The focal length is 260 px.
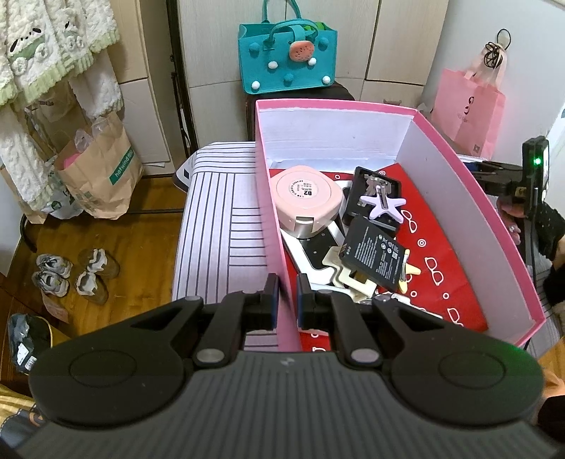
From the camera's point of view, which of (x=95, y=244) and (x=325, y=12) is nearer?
(x=325, y=12)

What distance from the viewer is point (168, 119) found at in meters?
1.058

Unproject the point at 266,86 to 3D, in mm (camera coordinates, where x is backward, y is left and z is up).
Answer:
(-730, 60, 400)

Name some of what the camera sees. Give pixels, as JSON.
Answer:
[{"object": "box", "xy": [273, 226]}]

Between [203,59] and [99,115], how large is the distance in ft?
1.502

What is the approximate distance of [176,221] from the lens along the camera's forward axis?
3.504 feet

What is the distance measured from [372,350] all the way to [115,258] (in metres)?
1.159

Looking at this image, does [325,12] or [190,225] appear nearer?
[190,225]

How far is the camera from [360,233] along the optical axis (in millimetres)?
221

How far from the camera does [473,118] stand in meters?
0.709

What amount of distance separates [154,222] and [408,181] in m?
1.052

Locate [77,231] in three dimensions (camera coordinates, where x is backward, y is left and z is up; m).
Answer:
(-0.985, 1.019, -0.068)

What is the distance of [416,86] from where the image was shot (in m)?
1.013

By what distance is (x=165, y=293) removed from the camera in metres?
0.873

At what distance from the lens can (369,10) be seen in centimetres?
70.4

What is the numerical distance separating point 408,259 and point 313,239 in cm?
10.4

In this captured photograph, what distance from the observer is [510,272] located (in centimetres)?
16.6

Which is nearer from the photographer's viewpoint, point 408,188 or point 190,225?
point 190,225
